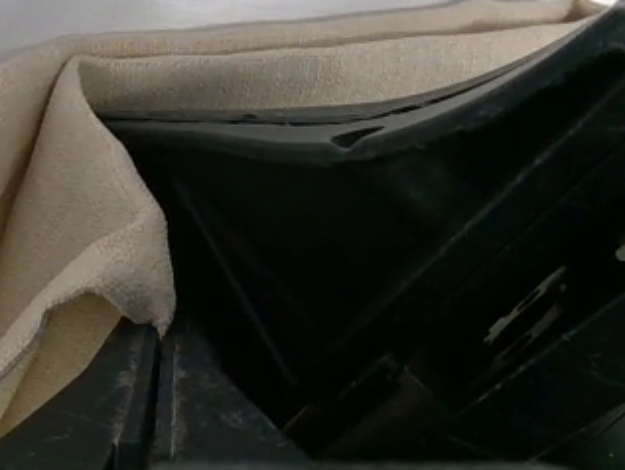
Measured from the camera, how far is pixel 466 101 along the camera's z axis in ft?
0.370

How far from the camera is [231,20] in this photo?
0.193 m

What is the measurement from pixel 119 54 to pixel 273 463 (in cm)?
12.3

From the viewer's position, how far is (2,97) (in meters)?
0.155

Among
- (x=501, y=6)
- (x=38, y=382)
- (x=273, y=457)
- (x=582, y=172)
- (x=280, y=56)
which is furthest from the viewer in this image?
(x=501, y=6)

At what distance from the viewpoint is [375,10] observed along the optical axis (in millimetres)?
222

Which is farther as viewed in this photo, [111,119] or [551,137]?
[111,119]

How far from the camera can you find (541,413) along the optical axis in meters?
0.103

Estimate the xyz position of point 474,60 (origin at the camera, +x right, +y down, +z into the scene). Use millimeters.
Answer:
(47, -52, 240)

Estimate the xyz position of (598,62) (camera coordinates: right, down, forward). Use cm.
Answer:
(3.3, -2.0, 9.7)

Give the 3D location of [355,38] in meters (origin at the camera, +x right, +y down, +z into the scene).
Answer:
(0.011, -0.054, 0.217)

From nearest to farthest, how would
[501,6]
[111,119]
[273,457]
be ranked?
[273,457] < [111,119] < [501,6]

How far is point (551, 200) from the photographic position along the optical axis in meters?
0.104

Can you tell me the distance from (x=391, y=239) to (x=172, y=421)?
0.045 metres

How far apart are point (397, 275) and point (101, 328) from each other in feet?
0.185

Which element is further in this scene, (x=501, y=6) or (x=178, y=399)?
(x=501, y=6)

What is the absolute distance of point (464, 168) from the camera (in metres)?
0.110

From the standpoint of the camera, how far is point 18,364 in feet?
0.479

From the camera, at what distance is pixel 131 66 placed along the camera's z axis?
17.2 centimetres

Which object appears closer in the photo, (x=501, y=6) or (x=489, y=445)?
(x=489, y=445)

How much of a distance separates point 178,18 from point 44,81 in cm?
3.8

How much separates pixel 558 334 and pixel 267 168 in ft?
0.178

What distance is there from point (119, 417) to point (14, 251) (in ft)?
0.281
